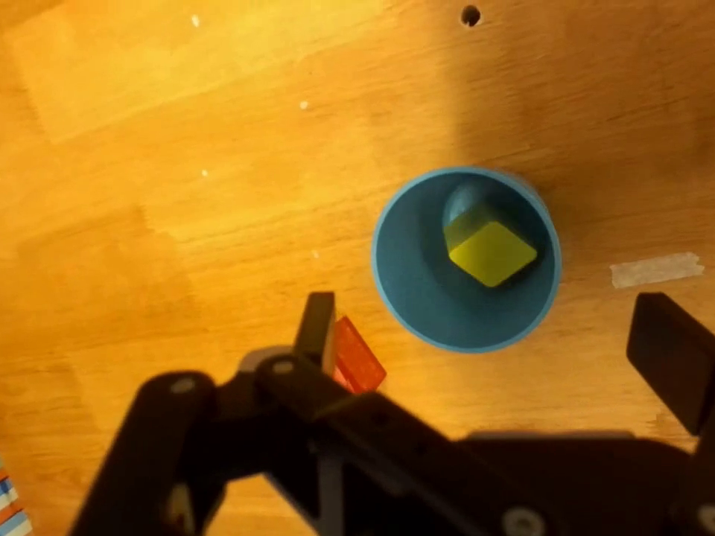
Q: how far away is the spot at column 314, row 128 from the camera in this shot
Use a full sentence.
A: The estimated depth of the spot at column 314, row 128 from the camera is 32.0 centimeters.
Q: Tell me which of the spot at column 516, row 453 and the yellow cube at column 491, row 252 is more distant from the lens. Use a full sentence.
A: For the spot at column 516, row 453 versus the yellow cube at column 491, row 252, the deeper object is the yellow cube at column 491, row 252.
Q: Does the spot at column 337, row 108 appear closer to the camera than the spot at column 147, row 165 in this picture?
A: yes
